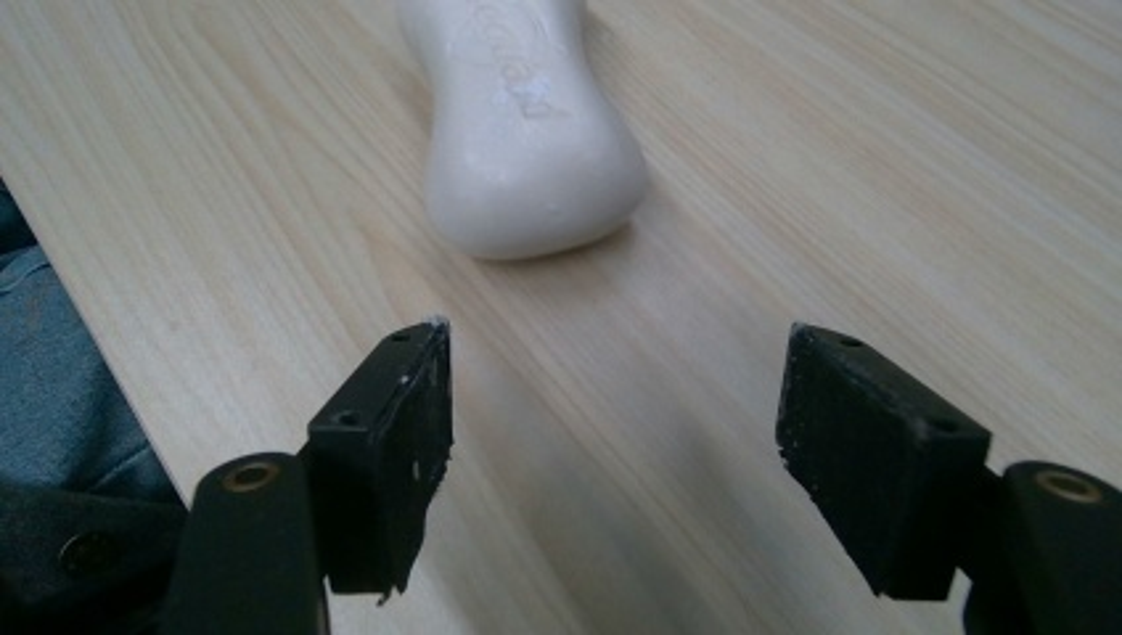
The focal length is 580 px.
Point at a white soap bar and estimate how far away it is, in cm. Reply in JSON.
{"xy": [535, 186], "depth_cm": 12.2}
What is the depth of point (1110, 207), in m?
0.146
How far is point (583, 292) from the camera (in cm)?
14.4
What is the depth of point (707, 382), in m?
0.134
